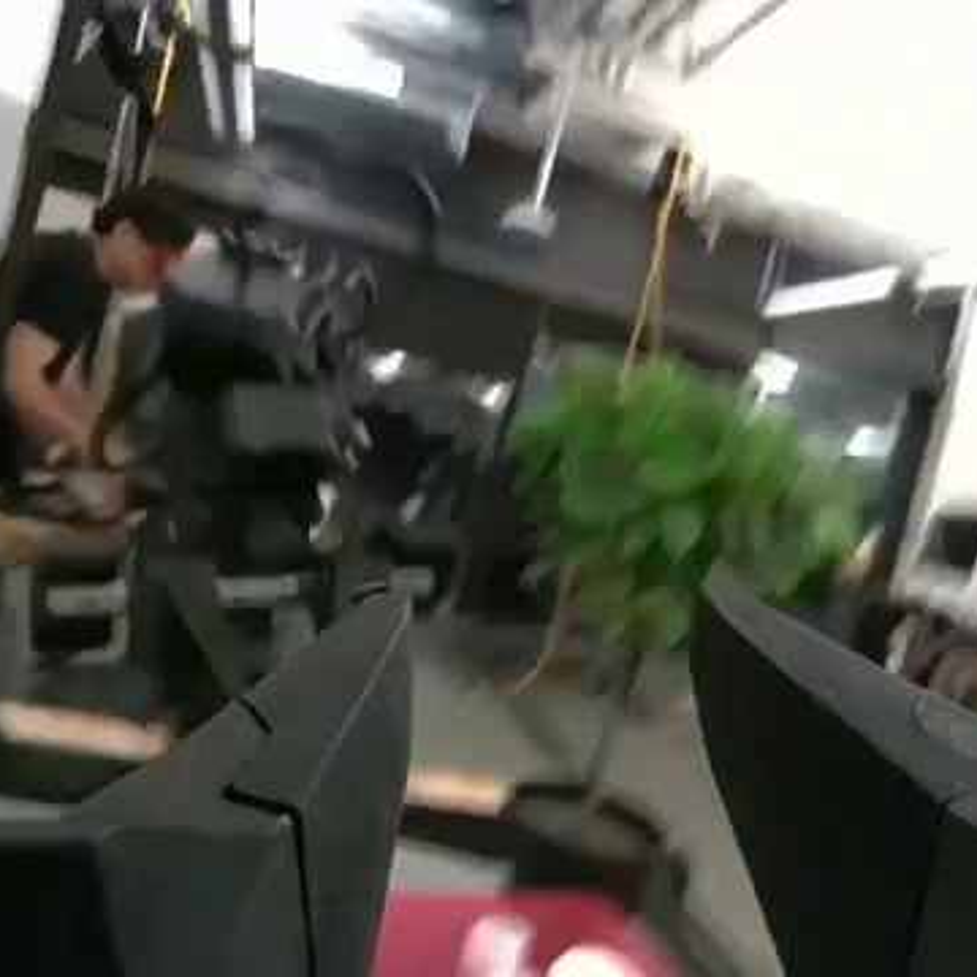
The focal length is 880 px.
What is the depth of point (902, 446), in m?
4.392
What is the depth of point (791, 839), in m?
0.080
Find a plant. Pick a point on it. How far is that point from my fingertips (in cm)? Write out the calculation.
Where the fingertips would meet: pixel (576, 631), depth ≈ 10.9 cm
Plant: pixel (671, 516), depth ≈ 50.6 cm
Forward = object depth - fingertip depth = 50.6 - 10.9 = 39.7 cm
Right of the fingertips ≈ 9.3 cm
Down from the fingertips ≈ 0.2 cm
Total distance = sqrt(forward^2 + right^2 + down^2) = sqrt(39.7^2 + 9.3^2 + 0.2^2) = 40.8 cm
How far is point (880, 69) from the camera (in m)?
3.140
